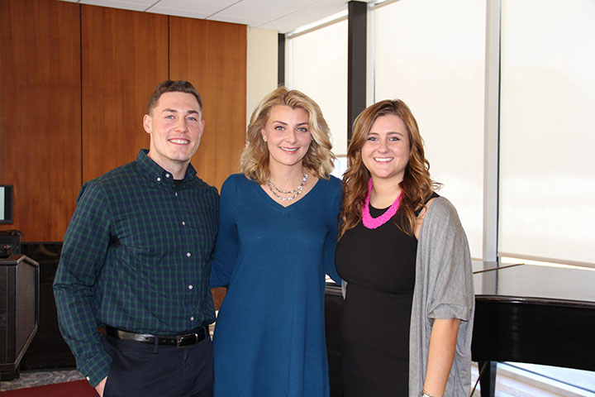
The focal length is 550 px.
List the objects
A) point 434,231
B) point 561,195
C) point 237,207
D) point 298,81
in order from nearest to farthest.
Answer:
point 434,231 < point 237,207 < point 561,195 < point 298,81

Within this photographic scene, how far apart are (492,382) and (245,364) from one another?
1757 mm

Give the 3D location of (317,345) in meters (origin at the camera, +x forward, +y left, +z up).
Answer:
(1.98, -0.07, -0.53)

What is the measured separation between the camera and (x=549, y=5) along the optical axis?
412 cm

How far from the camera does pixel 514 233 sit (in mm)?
4508

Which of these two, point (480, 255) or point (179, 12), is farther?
point (179, 12)

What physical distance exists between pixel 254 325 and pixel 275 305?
4.0 inches

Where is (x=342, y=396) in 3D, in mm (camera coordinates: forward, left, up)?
(2725, -224, -985)

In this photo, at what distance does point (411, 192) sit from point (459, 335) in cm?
49

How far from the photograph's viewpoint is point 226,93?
6.64 m

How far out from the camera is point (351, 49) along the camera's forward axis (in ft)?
19.1

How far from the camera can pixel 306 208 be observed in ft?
6.64

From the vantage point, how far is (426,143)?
5.13m

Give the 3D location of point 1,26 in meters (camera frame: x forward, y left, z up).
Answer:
(5.46, 2.96, 1.71)

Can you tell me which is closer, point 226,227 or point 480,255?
point 226,227

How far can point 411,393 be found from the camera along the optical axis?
1.70 meters

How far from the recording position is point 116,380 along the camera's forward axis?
5.65 ft

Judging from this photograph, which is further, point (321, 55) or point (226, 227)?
point (321, 55)

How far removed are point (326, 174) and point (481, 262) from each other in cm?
186

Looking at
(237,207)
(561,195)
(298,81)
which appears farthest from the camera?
(298,81)

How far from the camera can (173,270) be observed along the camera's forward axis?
71.2 inches

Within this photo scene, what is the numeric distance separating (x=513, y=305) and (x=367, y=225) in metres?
0.96

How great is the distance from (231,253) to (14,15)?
472cm
